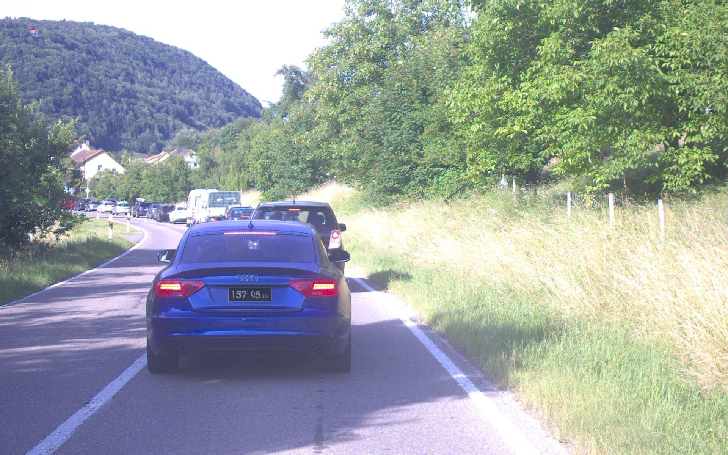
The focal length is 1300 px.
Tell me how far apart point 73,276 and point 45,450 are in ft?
62.4

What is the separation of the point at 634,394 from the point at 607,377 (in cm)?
107

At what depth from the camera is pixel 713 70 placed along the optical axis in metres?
27.2

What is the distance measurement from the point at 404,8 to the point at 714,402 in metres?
53.9

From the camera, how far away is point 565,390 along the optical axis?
33.5ft

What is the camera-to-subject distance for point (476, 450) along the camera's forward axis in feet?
26.8

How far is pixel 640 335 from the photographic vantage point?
1368cm

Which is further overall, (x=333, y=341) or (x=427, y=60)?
(x=427, y=60)

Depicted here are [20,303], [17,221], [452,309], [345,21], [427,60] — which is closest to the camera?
[452,309]

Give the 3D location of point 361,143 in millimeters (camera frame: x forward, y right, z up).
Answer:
(60595, -2, 3691)

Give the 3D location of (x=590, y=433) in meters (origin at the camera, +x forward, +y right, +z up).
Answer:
(8.38, 1.47, -1.35)

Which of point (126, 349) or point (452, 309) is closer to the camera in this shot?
point (126, 349)

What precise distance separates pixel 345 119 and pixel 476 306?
4666cm

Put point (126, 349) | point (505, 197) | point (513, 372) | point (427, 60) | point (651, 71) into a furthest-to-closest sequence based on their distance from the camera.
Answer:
1. point (427, 60)
2. point (505, 197)
3. point (651, 71)
4. point (126, 349)
5. point (513, 372)

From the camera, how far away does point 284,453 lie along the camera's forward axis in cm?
798

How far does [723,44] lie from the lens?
85.3ft

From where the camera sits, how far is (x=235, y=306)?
10.7 meters

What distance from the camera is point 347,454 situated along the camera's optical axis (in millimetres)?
7965

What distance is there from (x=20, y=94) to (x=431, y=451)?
2979 centimetres

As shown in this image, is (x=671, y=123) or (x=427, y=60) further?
(x=427, y=60)

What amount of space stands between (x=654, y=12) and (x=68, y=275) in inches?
520

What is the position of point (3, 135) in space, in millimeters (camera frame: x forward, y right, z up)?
(29608, -8164, 1979)

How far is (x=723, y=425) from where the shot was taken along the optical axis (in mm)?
8401
